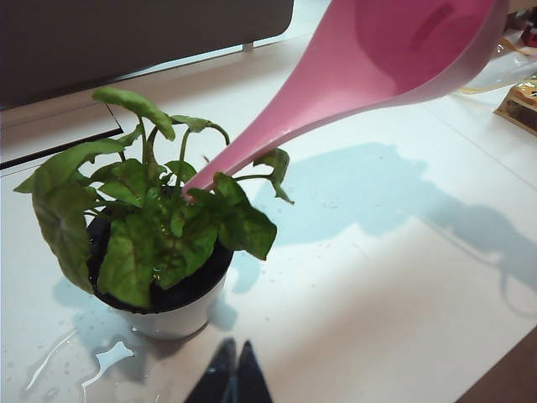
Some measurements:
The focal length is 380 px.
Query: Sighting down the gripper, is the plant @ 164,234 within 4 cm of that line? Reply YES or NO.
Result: NO
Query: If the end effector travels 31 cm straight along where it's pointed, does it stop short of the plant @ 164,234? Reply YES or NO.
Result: NO
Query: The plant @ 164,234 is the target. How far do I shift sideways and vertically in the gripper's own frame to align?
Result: 6.9 cm left and 6.8 cm down
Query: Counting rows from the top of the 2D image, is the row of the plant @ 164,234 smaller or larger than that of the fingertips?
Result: smaller
